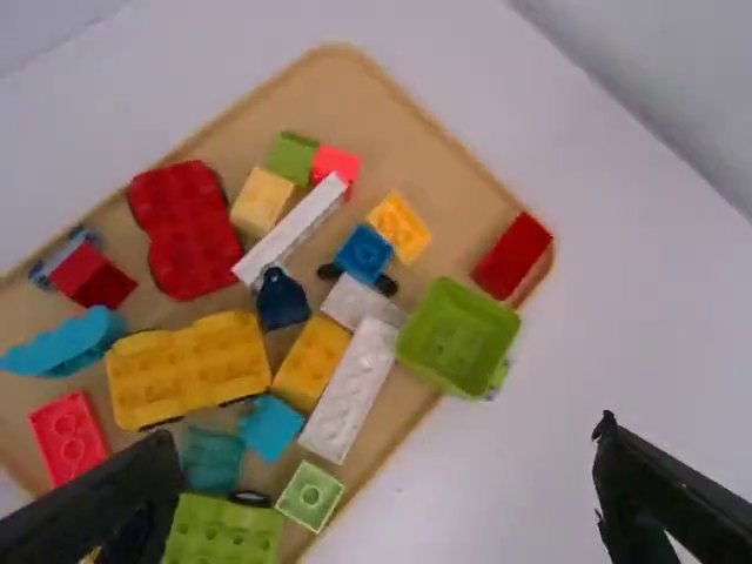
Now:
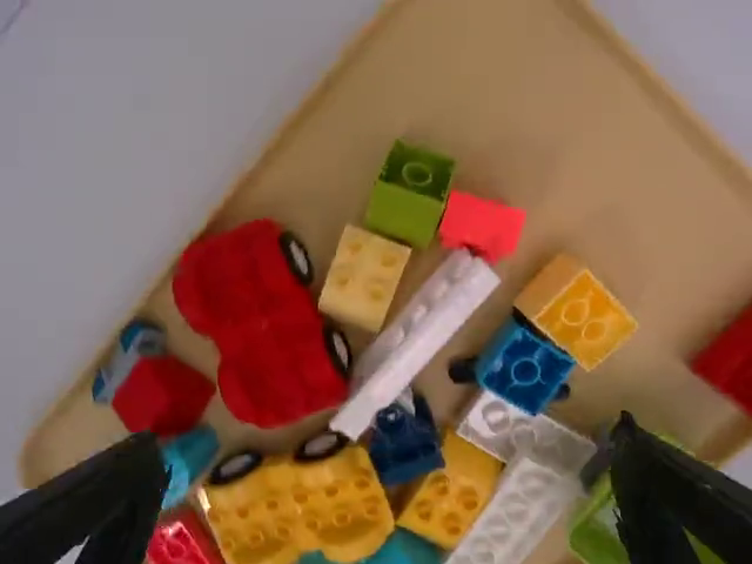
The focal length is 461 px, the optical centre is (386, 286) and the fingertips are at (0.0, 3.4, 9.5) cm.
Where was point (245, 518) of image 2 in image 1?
[145, 371]
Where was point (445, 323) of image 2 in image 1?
[313, 209]
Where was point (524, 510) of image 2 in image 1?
[369, 363]
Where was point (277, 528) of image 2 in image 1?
[172, 379]
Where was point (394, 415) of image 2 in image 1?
[276, 278]
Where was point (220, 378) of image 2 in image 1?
[149, 258]
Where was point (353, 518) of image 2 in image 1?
[238, 370]
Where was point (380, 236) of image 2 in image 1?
[275, 174]
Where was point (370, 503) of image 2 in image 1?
[253, 356]
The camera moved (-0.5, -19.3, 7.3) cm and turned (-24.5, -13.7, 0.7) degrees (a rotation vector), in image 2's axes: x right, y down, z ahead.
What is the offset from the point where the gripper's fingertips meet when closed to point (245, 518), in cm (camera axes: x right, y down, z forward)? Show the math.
In image 1: (145, 371)
Lens distortion: small
Corrected for the turn = (145, 371) rotated by (24.5, 13.7, -0.7) degrees = (271, 173)
Shift in y = 173 − 518 = -345 px
Pixels from centre = 173 − 286 = -113 px
Depth = (focal length × move down − pixels from centre × move ahead) ÷ shift = (461 × (-19.3) − (-113) × 7.3) ÷ (-345) = (-8897.3 − (-824.9)) ÷ (-345) = -8072.4 ÷ (-345) = 23.4 cm
Right of the camera = (x − centre x) × depth ÷ focal length = (245 − 386) × 23.4 ÷ 461 = -7.2 cm
Down from the camera = (y − centre y) × depth ÷ focal length = (518 − 286) × 23.4 ÷ 461 = 11.8 cm
From the fingertips = (right, down, depth) − fingertips = (-7.2, 11.8, 23.4) − (0.0, 3.4, 9.5) = (-7.2, 8.4, 13.9) cm
Would closing now pinch that exact spot? no
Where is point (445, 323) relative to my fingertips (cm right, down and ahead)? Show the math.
In image 1: (313, 209)
Lens distortion: small
Corrected for the turn = (313, 209) rotated by (24.5, 13.7, -0.7) degrees = (420, -23)
Shift in y = -23 − 323 = -346 px
Pixels from centre = -23 − 286 = -309 px
Depth = (focal length × move down − pixels from centre × move ahead) ÷ shift = (461 × (-19.3) − (-309) × 7.3) ÷ (-346) = (-8897.3 − (-2255.7)) ÷ (-346) = -6641.6 ÷ (-346) = 19.2 cm
Right of the camera = (x − centre x) × depth ÷ focal length = (445 − 386) × 19.2 ÷ 461 = 2.5 cm
Down from the camera = (y − centre y) × depth ÷ focal length = (323 − 286) × 19.2 ÷ 461 = 1.5 cm
From the fingertips = (right, down, depth) − fingertips = (2.5, 1.5, 19.2) − (0.0, 3.4, 9.5) = (2.5, -1.9, 9.7) cm
Would closing now pinch that exact spot? no
